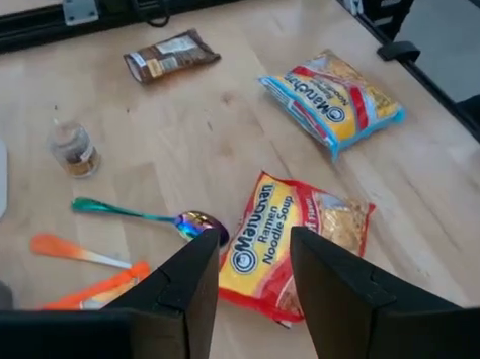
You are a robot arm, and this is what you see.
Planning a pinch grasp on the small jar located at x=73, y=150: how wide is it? I'd estimate 4.1 cm.
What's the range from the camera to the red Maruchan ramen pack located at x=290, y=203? The camera is 30.2 cm from the red Maruchan ramen pack located at x=290, y=203.
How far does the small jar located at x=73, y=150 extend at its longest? I'd put the small jar located at x=73, y=150 at 6.4 cm.
